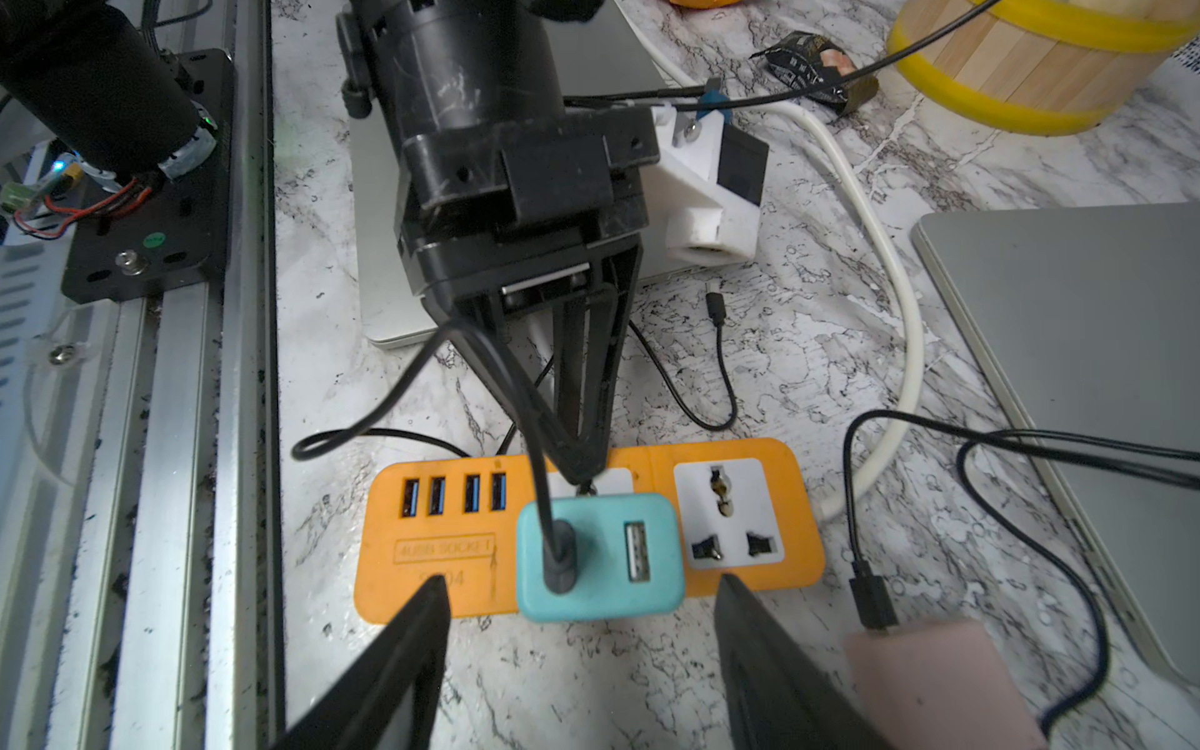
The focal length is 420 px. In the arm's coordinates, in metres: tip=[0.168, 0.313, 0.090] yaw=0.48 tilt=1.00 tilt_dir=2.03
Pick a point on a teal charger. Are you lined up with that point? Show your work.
Teal charger: pixel (601, 557)
Spot straight below the gripper: (589, 606)
Error right in the image ~ 0.003 m
Error up in the image ~ 0.010 m
Image right, in the arm's axes = (cos(yaw), sin(yaw)) = (cos(0.48), sin(0.48)) = (0.887, 0.462)
Image up, in the arm's axes = (-sin(yaw), cos(yaw)) = (-0.462, 0.887)
Move = error right * image right + error up * image up = 0.003 * (0.887, 0.462) + 0.010 * (-0.462, 0.887) = (-0.002, 0.010) m
New position = tip + move = (0.168, 0.313) + (-0.002, 0.010) = (0.166, 0.323) m
Distance to move = sqrt((-0.002)**2 + 0.010**2) = 0.010 m
Lined up (within 0.02 m)? 0.010 < 0.02, so yes
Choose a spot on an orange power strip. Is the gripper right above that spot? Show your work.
Orange power strip: pixel (377, 565)
Spot straight below the gripper: (589, 606)
Error right in the image ~ -0.068 m
Error up in the image ~ 0.013 m
Image right, in the arm's axes = (cos(yaw), sin(yaw)) = (cos(0.48), sin(0.48)) = (0.887, 0.462)
Image up, in the arm's axes = (-sin(yaw), cos(yaw)) = (-0.462, 0.887)
Move = error right * image right + error up * image up = -0.068 * (0.887, 0.462) + 0.013 * (-0.462, 0.887) = (-0.066, -0.020) m
New position = tip + move = (0.168, 0.313) + (-0.066, -0.020) = (0.102, 0.293) m
Distance to move = sqrt((-0.066)**2 + (-0.020)**2) = 0.069 m
Lined up (within 0.02 m)? 0.069 >= 0.02, so no
